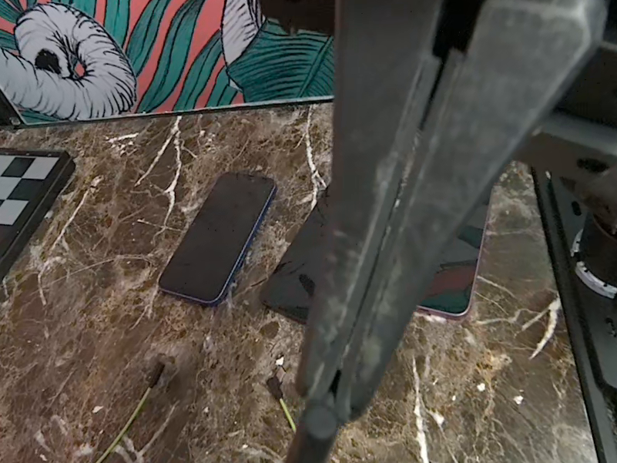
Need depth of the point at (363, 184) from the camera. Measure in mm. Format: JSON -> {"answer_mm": 91}
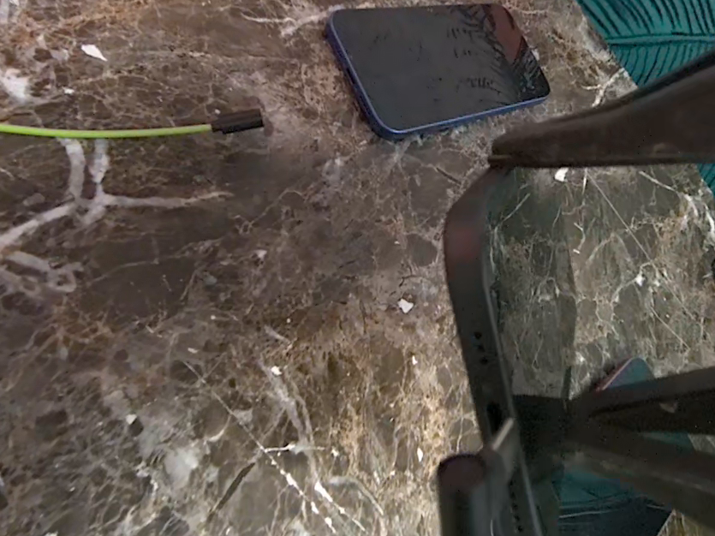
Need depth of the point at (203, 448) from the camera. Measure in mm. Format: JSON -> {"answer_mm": 214}
